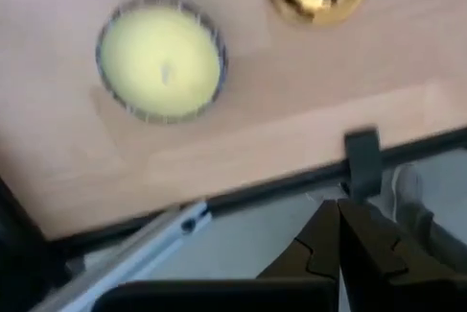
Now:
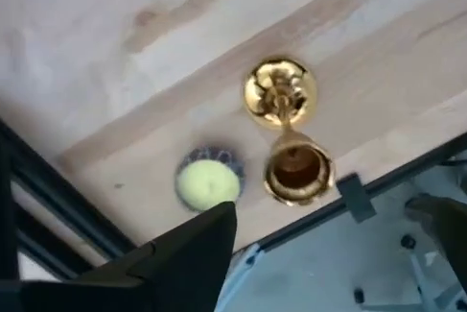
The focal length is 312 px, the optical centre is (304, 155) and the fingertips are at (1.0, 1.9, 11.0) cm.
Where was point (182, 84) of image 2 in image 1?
out of view
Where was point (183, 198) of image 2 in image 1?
[107, 79]
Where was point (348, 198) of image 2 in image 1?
[356, 162]
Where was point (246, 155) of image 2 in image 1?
[235, 50]
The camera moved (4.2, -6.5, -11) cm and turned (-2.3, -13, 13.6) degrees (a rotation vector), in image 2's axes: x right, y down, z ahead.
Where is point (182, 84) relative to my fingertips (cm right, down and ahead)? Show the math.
In image 1: out of view, so can't triangulate
Depth by eye ≈ 27.0 cm
Right of the camera ≈ -10.6 cm
Down from the camera ≈ -6.3 cm
Offset = (right, down, depth) - fingertips = (-10.6, -6.3, 27.0) - (1.0, 1.9, 11.0) = (-11.6, -8.2, 16.0) cm
Would closing now pinch that exact spot? no
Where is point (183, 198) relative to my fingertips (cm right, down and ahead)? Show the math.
In image 1: (107, 79)
Lens distortion: small
With the camera's turn undone = (107, 79) rotated by (2.3, 13, -13.6) degrees = (181, 111)
Shift in y = 111 - 198 = -87 px
Pixels from centre = 111 - 155 = -44 px
Depth = (focal length × move down - pixels from centre × move ahead) / shift = (312 × (-6.5) - (-44) × (-11)) / (-87) = (-2028 - 484) / (-87) = -2512 / (-87) = 28.9 cm
Right of the camera = (x - centre x) × depth / focal length = (183 - 304) × 28.9 / 312 = -11.2 cm
Down from the camera = (y - centre y) × depth / focal length = (198 - 155) × 28.9 / 312 = 4.0 cm
Offset = (right, down, depth) - fingertips = (-11.2, 4.0, 28.9) - (1.0, 1.9, 11.0) = (-12.2, 2.1, 17.9) cm
Would closing now pinch that exact spot? no
